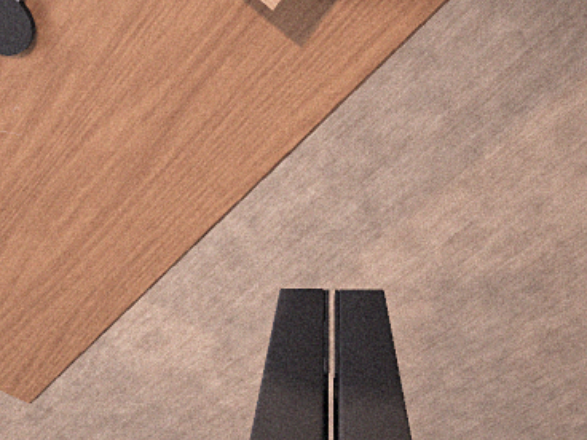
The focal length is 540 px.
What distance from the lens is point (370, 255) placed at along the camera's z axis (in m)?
1.166

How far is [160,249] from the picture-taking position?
11.04 inches

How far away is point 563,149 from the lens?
3.317 ft

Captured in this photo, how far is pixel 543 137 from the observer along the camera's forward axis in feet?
3.282

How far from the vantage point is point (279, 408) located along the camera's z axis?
0.084m

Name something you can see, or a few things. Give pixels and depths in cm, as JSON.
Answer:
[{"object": "key", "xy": [3, 5], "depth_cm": 21.5}]

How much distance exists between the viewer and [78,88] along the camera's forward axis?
9.28 inches

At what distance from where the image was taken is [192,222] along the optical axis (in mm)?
271
